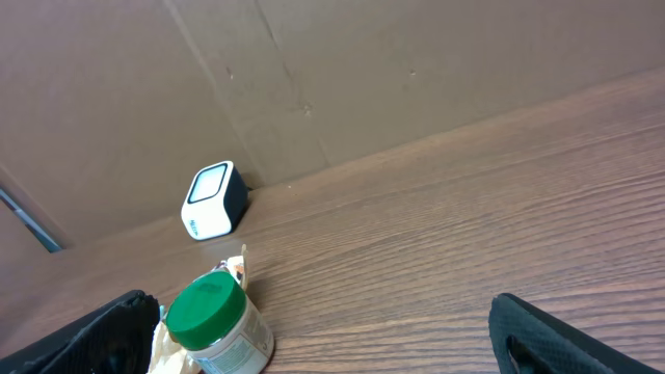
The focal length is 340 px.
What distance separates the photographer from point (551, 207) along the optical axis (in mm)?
340

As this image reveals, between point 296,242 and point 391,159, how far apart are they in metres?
0.223

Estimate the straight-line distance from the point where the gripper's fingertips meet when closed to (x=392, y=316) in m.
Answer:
0.232

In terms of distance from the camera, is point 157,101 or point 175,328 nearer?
point 175,328

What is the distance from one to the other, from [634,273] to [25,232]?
120.4cm

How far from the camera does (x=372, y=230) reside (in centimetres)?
42.8

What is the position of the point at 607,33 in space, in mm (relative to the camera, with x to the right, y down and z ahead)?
(403, -220, 484)

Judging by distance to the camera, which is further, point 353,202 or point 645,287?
point 353,202

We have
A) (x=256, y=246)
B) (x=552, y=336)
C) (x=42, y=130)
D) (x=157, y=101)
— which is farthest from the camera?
(x=42, y=130)

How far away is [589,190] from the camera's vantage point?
0.340 m

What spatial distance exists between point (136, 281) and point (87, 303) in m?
0.088

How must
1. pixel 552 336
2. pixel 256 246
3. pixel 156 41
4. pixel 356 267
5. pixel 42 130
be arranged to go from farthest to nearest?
pixel 42 130 > pixel 156 41 > pixel 256 246 > pixel 356 267 > pixel 552 336

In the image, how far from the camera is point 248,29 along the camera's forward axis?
554 mm

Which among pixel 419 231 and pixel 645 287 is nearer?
pixel 645 287

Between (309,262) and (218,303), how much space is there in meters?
0.157

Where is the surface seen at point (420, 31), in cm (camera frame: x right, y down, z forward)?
(14.0, -23.8, 51.9)

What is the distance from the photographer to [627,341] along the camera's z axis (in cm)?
21.6

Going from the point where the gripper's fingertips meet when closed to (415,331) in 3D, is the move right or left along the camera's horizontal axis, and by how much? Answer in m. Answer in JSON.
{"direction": "right", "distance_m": 0.072}

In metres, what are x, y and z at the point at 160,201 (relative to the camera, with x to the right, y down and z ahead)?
(-0.386, 0.035, 0.767)

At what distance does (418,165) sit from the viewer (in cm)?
52.4

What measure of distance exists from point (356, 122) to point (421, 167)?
157 mm

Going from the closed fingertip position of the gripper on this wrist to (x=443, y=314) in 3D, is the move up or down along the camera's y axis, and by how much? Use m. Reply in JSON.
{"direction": "down", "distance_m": 0.074}

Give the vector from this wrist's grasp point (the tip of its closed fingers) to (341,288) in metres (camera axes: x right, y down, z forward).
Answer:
(0.013, 0.075, 0.265)

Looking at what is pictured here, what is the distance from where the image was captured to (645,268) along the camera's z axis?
0.825ft

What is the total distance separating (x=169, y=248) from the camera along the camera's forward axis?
0.621 m

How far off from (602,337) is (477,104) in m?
0.417

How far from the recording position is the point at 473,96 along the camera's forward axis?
0.555 metres
